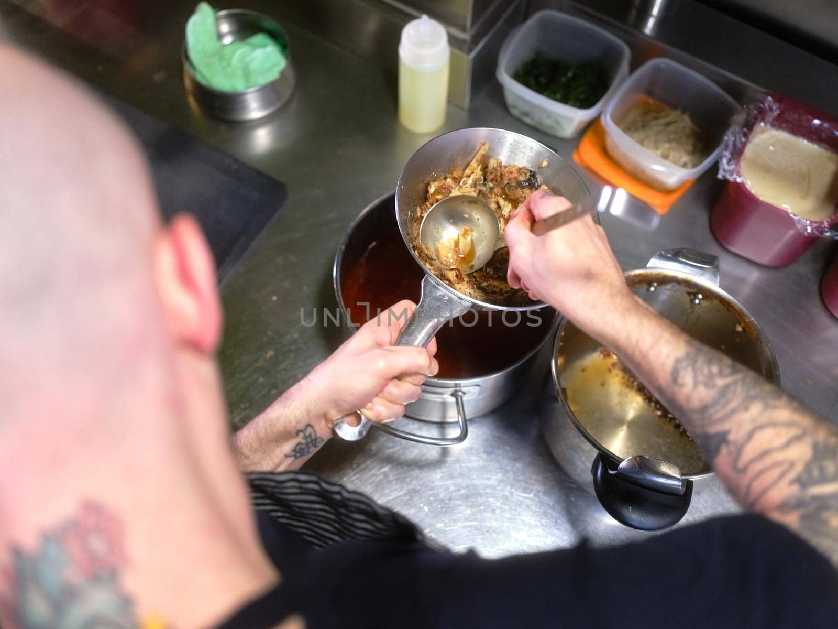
front-most of the second stainless steel pot located at column 625, row 413, the point at column 684, row 231: the second stainless steel pot located at column 625, row 413
the plastic container with shredded food located at column 674, row 96 distance to camera: 1108 mm
deeper object, the point at column 538, row 172 vs the point at column 313, row 536: the point at column 538, row 172
